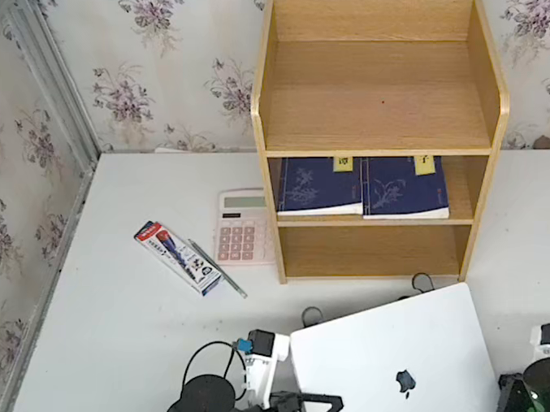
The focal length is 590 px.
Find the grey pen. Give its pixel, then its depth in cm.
(194, 245), 107.5 cm
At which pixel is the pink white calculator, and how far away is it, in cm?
(243, 227), 108.1 cm
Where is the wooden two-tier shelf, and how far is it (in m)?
(378, 128), 0.802 m
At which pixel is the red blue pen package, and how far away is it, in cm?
(190, 267), 103.0 cm
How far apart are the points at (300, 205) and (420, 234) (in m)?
0.262
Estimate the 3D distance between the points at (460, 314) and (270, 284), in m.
0.333
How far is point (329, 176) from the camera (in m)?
0.948
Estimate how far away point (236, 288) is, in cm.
102.1
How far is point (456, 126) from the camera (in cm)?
82.4
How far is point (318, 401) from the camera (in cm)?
74.4
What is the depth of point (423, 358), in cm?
85.4
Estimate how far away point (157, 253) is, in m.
1.054
